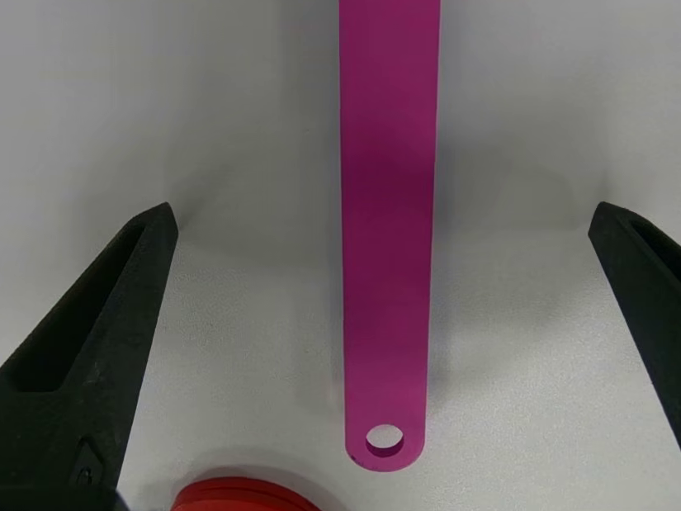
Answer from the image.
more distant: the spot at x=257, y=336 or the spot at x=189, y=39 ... the spot at x=257, y=336
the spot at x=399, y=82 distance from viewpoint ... 9.9cm
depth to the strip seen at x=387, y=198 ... 10.7cm
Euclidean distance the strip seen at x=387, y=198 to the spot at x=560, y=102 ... 4.9cm
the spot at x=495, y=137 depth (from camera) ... 12.3cm
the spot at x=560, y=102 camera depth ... 12.0cm
